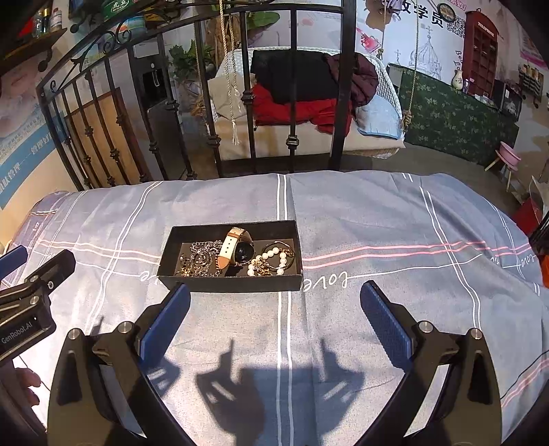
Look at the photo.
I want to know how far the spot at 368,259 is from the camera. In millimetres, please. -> approximately 283 millimetres
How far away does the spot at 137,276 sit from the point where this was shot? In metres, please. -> approximately 0.286 metres
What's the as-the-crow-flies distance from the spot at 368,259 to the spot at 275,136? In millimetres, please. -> approximately 864 millimetres
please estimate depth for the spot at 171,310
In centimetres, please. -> approximately 8.3 centimetres
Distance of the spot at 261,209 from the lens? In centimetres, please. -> approximately 37.9 centimetres
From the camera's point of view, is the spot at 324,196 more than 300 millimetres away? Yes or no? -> yes
